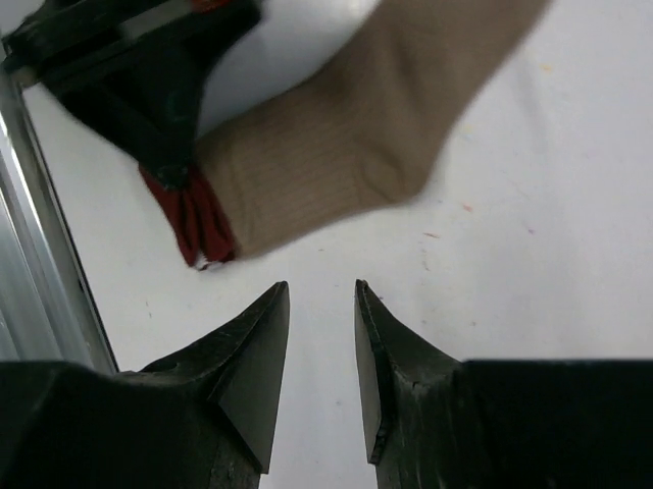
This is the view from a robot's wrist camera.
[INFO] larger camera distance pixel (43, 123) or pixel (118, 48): Pixel (43, 123).
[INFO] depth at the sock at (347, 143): 24.4cm.
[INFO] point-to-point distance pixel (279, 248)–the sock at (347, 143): 7.8cm.
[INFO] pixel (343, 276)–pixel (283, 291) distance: 11.3cm.
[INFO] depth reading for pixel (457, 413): 3.8cm.
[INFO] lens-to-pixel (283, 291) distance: 14.4cm.
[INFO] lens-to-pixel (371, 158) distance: 24.4cm.
